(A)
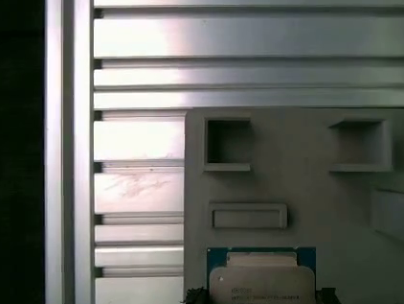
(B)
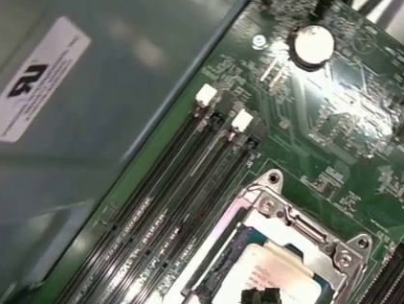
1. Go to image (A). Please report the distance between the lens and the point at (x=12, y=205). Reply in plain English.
Relative to the camera, the point at (x=12, y=205) sits at a depth of 1165 mm.
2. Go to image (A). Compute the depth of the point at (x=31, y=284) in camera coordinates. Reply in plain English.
The depth of the point at (x=31, y=284) is 1153 mm.
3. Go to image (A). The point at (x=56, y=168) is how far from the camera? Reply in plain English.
The distance from the camera to the point at (x=56, y=168) comes out to 300 mm.
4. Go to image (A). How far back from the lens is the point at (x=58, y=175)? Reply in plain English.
The photo places the point at (x=58, y=175) at a depth of 300 mm.
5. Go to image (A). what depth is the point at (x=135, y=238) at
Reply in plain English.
The point at (x=135, y=238) is at a depth of 296 mm.
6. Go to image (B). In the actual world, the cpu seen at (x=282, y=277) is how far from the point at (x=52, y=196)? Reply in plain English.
From the cpu seen at (x=282, y=277) to the point at (x=52, y=196) it is 109 mm.
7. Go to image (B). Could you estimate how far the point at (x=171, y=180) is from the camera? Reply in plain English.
The point at (x=171, y=180) lies at roughly 190 mm from the camera.
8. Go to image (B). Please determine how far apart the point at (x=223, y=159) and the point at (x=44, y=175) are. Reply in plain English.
The segment joining the point at (x=223, y=159) and the point at (x=44, y=175) has a length of 90 mm.
